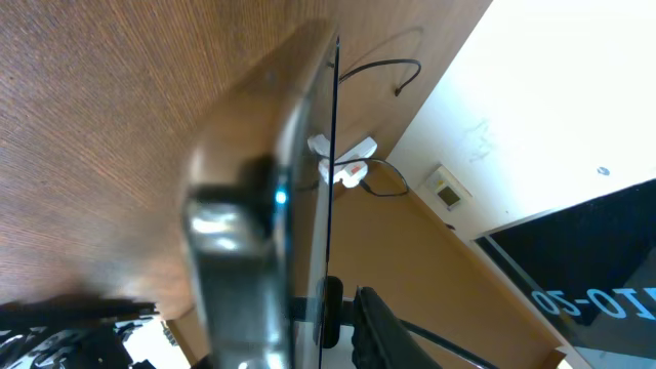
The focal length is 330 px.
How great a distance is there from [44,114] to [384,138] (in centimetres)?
74.3

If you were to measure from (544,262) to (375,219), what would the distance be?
0.472m

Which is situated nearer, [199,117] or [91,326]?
[199,117]

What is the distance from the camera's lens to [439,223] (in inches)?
43.95

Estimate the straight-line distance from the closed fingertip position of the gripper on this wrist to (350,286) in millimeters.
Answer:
902

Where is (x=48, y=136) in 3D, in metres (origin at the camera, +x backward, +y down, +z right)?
(-0.187, -0.027, -0.159)

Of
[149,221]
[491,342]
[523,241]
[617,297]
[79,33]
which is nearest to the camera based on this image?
[79,33]

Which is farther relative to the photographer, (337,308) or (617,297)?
(617,297)

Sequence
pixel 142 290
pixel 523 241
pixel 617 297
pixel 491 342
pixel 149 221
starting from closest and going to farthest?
pixel 149 221 → pixel 142 290 → pixel 617 297 → pixel 523 241 → pixel 491 342

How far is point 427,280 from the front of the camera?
1.011 m

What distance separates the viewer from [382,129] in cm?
74.6

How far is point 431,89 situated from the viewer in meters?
0.755

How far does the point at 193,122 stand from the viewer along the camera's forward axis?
0.872 feet

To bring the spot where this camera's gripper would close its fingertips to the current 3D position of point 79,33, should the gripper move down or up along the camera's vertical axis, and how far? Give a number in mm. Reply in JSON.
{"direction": "up", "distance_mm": 105}

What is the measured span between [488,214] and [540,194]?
0.667 feet

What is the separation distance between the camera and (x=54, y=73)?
6.35 inches

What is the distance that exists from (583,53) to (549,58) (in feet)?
0.154

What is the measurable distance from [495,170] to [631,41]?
37.9 cm

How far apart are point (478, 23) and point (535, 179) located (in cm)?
34.8

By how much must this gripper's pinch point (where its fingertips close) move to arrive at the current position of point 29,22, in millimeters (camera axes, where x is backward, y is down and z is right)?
(-43, -102, -125)

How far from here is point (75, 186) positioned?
232 mm

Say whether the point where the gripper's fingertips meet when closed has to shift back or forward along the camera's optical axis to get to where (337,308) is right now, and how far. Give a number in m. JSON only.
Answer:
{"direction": "forward", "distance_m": 0.116}

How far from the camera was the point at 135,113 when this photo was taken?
0.217m

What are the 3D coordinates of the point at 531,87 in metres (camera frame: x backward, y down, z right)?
(-0.580, -0.171, 0.356)

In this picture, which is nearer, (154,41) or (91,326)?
(154,41)

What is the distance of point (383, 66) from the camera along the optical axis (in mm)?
445

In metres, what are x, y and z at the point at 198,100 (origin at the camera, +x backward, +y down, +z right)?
(-0.248, -0.063, -0.098)
